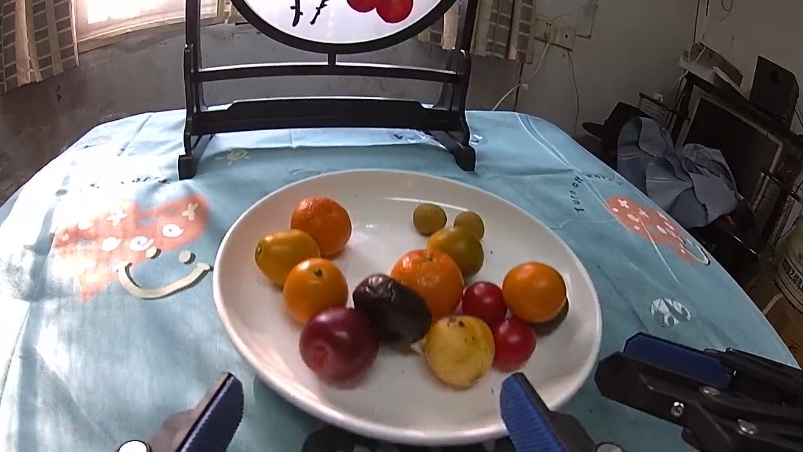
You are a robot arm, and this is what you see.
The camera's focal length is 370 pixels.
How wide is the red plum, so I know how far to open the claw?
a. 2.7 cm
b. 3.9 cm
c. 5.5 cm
b

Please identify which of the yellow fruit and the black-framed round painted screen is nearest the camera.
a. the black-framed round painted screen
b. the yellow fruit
b

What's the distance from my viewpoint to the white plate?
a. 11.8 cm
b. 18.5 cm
b

